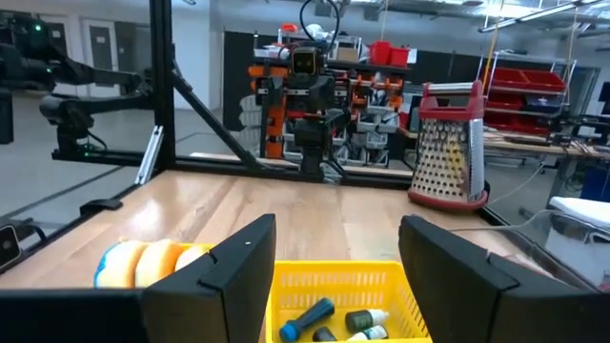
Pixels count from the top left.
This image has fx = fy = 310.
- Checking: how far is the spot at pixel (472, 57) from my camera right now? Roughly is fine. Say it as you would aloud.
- four hundred twenty-three centimetres
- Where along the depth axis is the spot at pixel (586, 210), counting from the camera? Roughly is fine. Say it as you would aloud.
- one hundred forty-one centimetres
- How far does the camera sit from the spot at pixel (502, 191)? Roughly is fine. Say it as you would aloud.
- three hundred twenty-four centimetres
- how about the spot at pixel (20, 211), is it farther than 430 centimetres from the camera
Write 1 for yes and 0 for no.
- 0
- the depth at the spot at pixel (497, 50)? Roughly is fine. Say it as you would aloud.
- four hundred thirty centimetres
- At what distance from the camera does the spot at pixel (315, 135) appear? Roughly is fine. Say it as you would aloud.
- seventy-three centimetres
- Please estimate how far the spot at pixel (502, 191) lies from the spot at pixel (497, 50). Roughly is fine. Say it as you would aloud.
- two hundred twenty-eight centimetres
